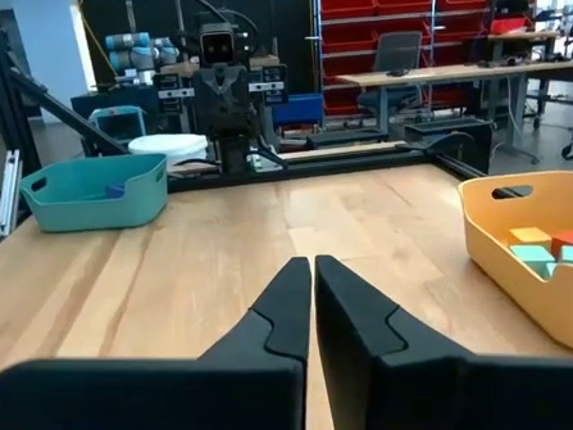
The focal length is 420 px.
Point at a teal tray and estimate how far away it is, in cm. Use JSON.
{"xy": [64, 190], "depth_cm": 68.3}
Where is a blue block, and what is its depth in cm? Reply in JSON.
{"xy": [571, 252], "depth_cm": 38.4}
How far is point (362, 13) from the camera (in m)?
3.484
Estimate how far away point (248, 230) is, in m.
0.573
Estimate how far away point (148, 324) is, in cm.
39.6
